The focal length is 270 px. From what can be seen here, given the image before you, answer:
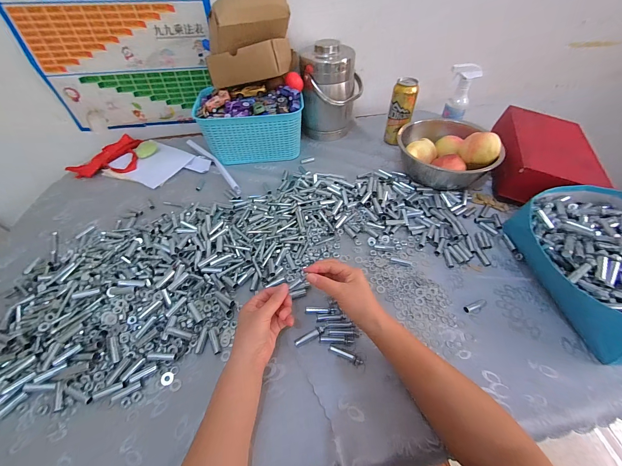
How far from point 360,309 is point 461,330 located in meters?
0.196

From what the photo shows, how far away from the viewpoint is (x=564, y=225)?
0.472m

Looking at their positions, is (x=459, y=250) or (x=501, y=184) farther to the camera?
(x=501, y=184)

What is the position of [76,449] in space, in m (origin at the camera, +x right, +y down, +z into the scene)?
(-0.305, 0.283, 0.349)

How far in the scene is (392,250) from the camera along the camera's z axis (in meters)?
0.541

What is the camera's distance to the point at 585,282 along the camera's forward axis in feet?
1.316

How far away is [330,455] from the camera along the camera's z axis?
0.337 metres

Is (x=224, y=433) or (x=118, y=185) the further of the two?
(x=118, y=185)

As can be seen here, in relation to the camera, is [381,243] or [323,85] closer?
[381,243]

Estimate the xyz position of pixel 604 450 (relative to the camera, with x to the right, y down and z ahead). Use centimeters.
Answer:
(95.6, 70.5, 86.4)

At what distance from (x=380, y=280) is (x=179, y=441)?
386 mm

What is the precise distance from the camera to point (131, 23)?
0.658 m

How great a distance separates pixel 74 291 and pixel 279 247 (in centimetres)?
35.5

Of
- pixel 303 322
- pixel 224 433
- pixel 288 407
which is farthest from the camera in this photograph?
pixel 303 322

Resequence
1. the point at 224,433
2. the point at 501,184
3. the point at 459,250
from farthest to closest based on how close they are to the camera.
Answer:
the point at 501,184 → the point at 459,250 → the point at 224,433

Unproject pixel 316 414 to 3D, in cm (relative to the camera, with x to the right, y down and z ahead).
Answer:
(0.8, 24.7, 36.3)

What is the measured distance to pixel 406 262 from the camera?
1.711 ft

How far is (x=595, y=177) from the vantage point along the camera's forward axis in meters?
0.580

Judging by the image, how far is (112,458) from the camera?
1.119ft

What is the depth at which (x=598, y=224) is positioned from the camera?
18.32 inches

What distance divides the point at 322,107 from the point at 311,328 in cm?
61.8

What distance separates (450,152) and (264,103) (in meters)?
0.490

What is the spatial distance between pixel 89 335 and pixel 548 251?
755mm
